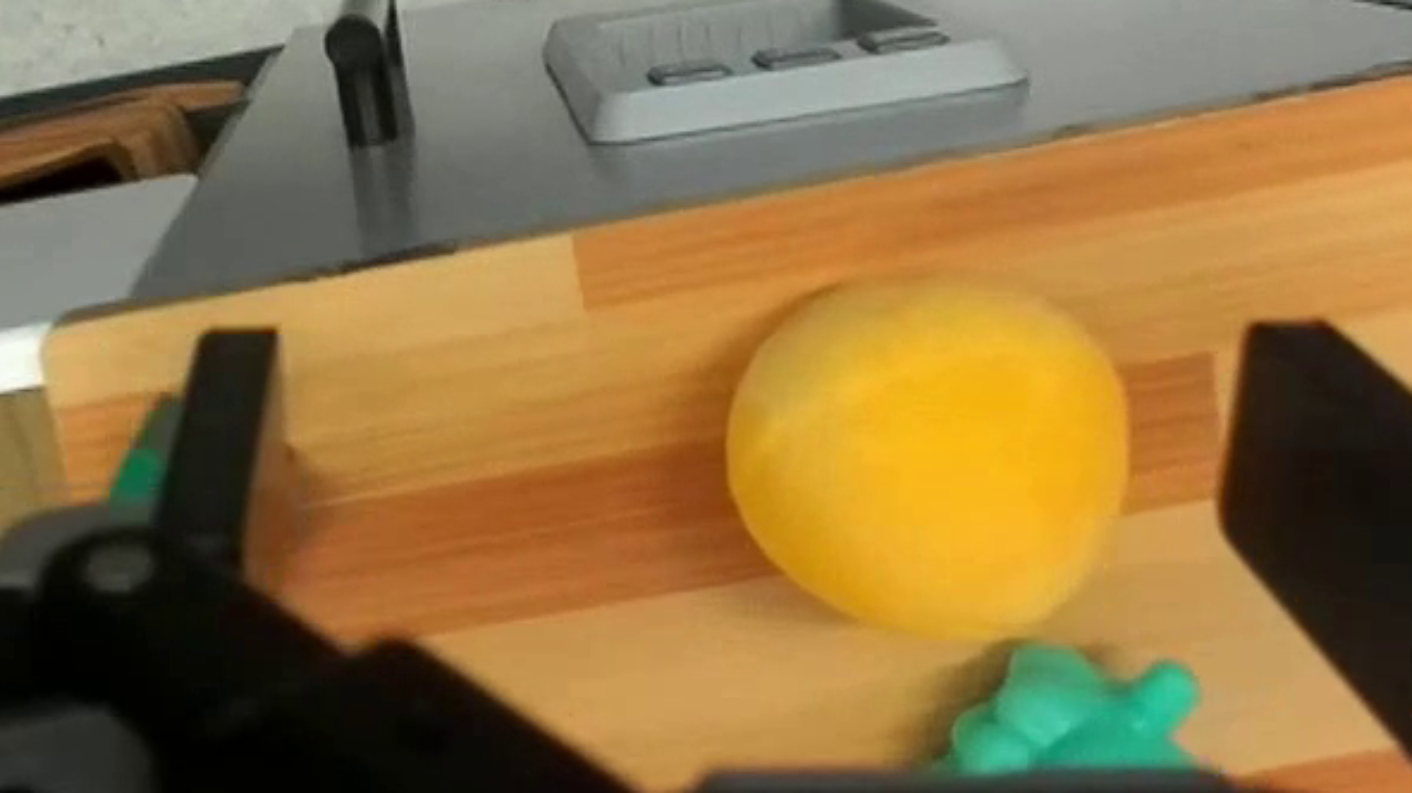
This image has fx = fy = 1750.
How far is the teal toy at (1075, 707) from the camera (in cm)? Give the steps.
Actual size ≈ 4.3 cm
Opposite edges: (962, 712), (1196, 703)
Size in pixels = sqrt((1196 - 962)^2 + (712 - 703)^2) = 234 px
Distance = focal length * actual size / size in pixels = 1750 * 4.3 / 234 = 32.2 cm
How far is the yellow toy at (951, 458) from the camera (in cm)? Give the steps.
Actual size ≈ 7.3 cm
Opposite edges: (725, 458), (1131, 458)
Size in pixels = 1131 - 725 = 406 px
Distance = focal length * actual size / size in pixels = 1750 * 7.3 / 406 = 31.5 cm
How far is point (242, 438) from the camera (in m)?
0.13
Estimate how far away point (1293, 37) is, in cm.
42.7
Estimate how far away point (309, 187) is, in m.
0.45
